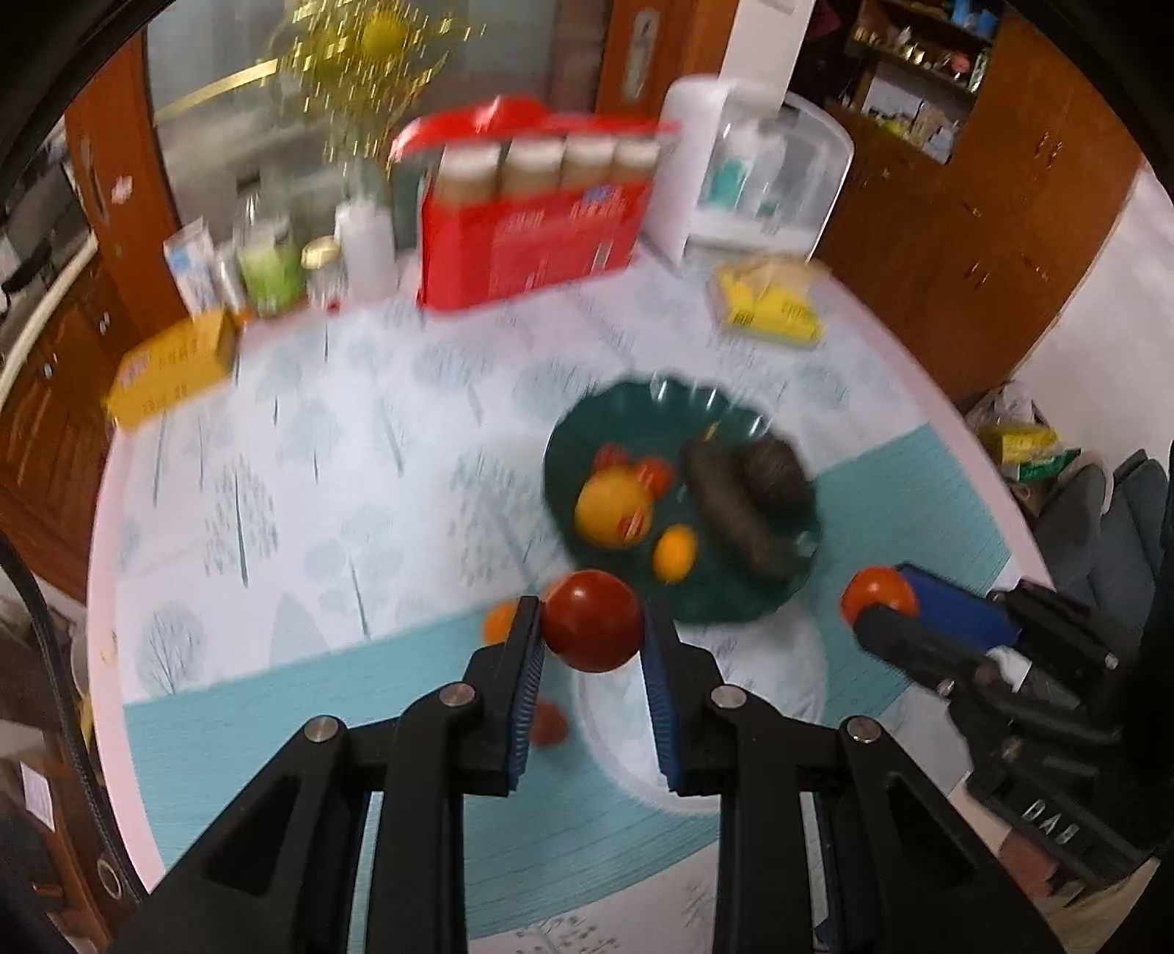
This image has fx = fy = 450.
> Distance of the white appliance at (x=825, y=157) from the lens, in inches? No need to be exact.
Looking through the camera, the white appliance at (x=825, y=157) is about 17 in away.
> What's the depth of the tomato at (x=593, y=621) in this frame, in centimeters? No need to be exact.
The range from the camera to the tomato at (x=593, y=621) is 11 cm.
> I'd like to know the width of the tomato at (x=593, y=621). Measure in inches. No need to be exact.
The estimated width of the tomato at (x=593, y=621) is 1 in.
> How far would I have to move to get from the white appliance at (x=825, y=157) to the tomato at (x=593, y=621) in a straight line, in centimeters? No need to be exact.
Straight-line distance, the white appliance at (x=825, y=157) to the tomato at (x=593, y=621): 68 cm.
